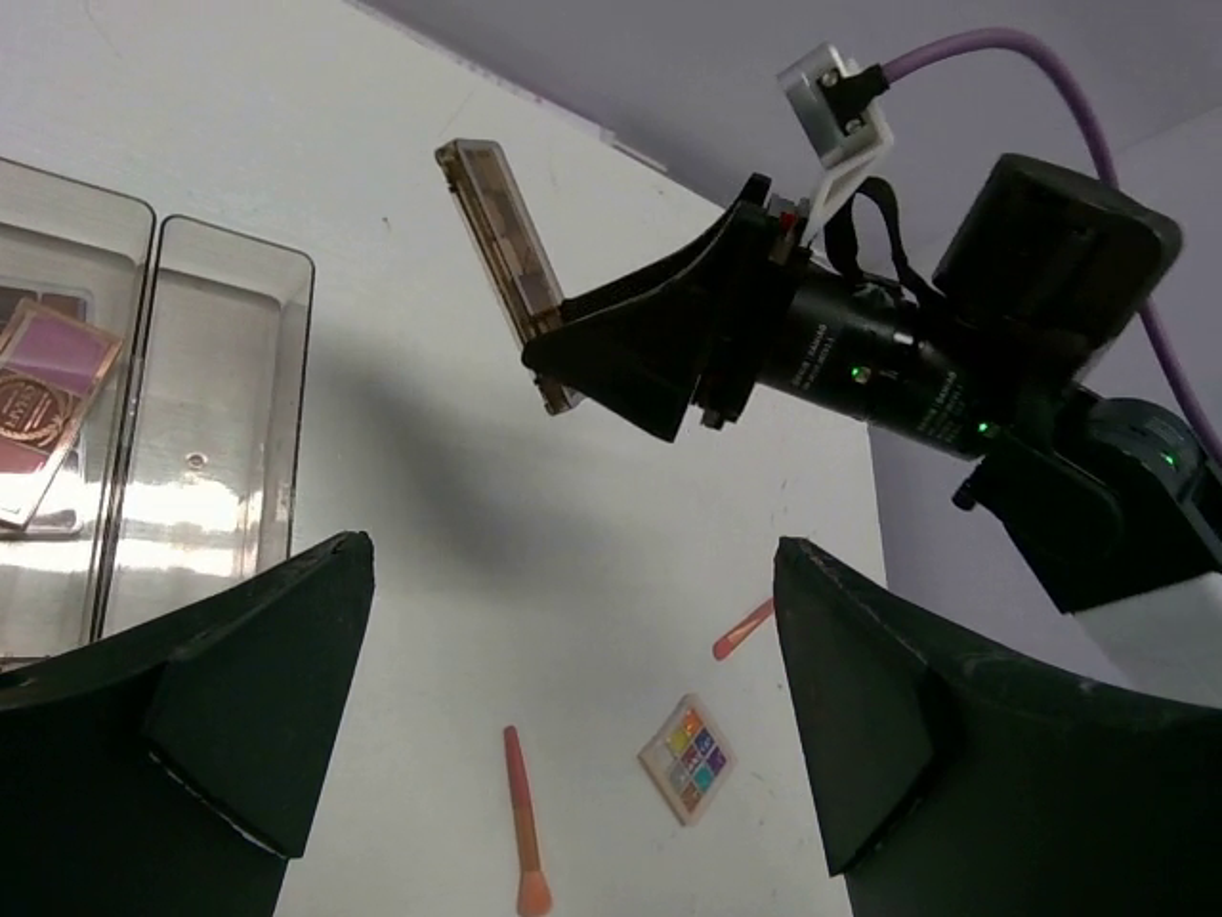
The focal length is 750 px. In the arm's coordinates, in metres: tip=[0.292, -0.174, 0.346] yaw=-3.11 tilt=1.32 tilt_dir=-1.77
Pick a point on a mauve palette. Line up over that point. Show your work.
Mauve palette: at (58, 358)
Spot straight below the gripper: (179, 662)
Gap right in the picture ≈ -0.085 m
Gap up in the picture ≈ 0.141 m
Picture right, in the arm's axes = (cos(yaw), sin(yaw)) = (cos(-3.11), sin(-3.11)) = (-1.000, -0.032)
Picture up, in the arm's axes = (-sin(yaw), cos(yaw)) = (0.032, -1.000)
Move = gap right × picture right + gap up × picture up = -0.085 × (-1.000, -0.032) + 0.141 × (0.032, -1.000) = (0.090, -0.138) m
Goal = tip + move = (0.292, -0.174) + (0.090, -0.138) = (0.382, -0.312) m
Length of the move = √(0.090² + (-0.138)²) = 0.165 m
Lined up before moving (within 0.02 m)? 0.165 ≥ 0.02, so no
